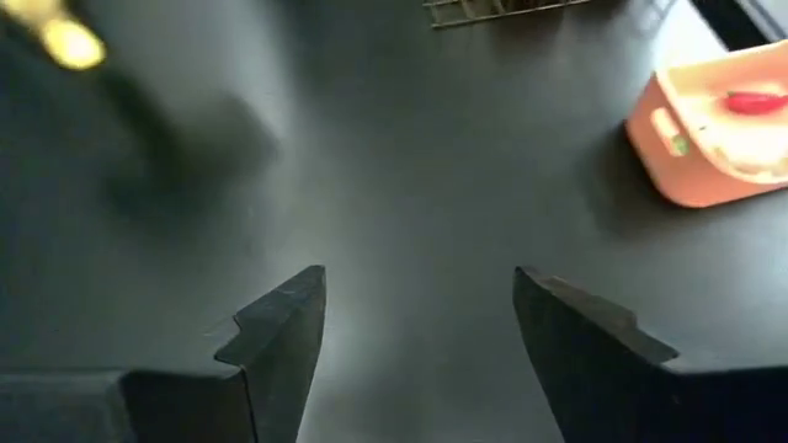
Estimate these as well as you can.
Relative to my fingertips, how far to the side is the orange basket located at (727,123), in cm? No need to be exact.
Just about 24 centimetres to the right.
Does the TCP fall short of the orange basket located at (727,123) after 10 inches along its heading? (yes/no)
no
